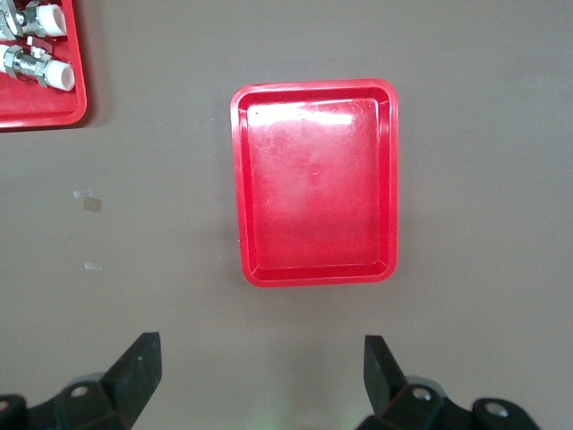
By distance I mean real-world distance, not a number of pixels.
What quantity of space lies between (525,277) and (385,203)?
11.77 inches

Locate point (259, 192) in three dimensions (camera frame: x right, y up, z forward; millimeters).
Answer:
(-50, 41, 591)

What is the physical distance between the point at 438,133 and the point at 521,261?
0.908 ft

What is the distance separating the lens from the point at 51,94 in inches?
22.11

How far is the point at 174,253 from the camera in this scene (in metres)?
0.613

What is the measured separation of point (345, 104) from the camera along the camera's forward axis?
22.25 inches

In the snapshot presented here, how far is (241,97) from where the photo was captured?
1.758 ft

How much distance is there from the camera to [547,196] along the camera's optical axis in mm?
593

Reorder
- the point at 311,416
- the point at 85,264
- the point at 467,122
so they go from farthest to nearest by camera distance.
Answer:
1. the point at 311,416
2. the point at 85,264
3. the point at 467,122

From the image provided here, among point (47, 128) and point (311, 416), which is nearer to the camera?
point (47, 128)

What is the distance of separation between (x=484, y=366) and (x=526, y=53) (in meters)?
0.556

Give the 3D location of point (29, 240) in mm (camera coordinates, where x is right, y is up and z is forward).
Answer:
(-460, -43, 610)

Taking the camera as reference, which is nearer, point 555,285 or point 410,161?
point 410,161

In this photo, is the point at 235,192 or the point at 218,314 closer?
the point at 235,192

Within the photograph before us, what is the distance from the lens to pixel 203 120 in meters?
0.572

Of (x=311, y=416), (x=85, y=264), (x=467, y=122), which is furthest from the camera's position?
(x=311, y=416)

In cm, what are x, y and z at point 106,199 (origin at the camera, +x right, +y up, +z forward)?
(-31.6, 3.0, 59.6)

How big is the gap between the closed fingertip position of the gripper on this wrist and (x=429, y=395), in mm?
81

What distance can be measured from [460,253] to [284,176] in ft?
1.115

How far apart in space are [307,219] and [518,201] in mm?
367

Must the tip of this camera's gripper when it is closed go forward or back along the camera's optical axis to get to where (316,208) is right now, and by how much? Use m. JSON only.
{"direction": "forward", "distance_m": 0.432}

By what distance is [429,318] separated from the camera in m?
0.633

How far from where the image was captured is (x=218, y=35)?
1.799ft

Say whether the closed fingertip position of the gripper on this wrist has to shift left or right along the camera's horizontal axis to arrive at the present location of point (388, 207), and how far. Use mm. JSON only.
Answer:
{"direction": "right", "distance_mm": 174}

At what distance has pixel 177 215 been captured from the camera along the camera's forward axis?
1.973 ft

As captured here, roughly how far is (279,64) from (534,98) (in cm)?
42.1

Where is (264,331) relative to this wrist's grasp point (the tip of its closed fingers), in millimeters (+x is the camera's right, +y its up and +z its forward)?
(-34, -154, 476)
